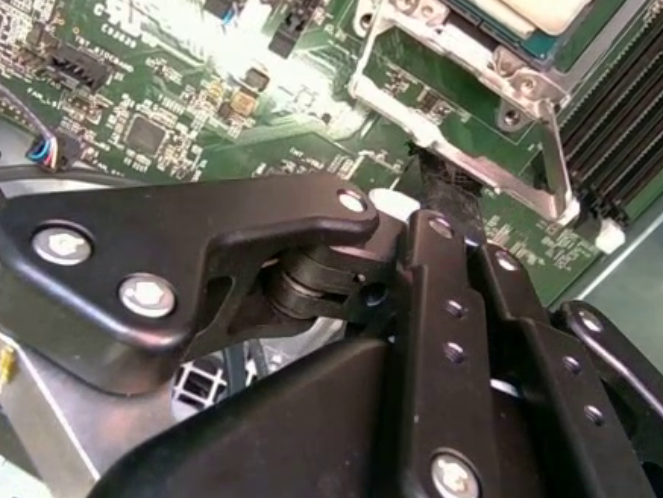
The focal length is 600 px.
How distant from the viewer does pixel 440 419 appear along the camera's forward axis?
0.069 m

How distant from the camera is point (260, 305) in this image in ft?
0.364

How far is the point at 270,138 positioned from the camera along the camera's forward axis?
207 mm

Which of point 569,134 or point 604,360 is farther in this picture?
point 569,134

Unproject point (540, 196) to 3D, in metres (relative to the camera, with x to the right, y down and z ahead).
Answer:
(0.069, -0.017, 0.194)

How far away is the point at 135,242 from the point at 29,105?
15.8 cm

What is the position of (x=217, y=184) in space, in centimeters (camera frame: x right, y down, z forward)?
(-1.9, -1.1, 10.2)

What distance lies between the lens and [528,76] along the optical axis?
7.06 inches

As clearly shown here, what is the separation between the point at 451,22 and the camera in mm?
177

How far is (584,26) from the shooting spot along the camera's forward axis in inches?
6.91

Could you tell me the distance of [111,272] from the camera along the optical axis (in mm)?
74

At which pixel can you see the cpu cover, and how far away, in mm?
[404, 9], 173 mm

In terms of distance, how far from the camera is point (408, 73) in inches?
7.48

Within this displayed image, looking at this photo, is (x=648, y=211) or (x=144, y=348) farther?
(x=648, y=211)

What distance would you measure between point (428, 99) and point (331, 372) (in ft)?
0.443

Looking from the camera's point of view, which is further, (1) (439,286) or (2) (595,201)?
(2) (595,201)

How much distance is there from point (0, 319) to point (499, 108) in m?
0.160

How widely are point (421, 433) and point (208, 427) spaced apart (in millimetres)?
23
